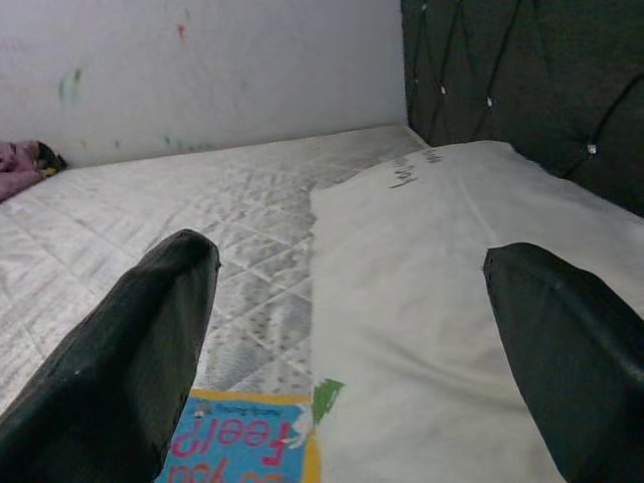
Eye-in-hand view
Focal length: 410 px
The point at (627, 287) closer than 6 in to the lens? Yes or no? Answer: No
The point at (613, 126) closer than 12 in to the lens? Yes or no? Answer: No
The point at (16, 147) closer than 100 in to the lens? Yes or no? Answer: Yes
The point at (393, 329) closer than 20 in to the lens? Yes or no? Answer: Yes
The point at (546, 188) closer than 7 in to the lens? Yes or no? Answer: No
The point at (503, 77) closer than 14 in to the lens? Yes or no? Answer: No
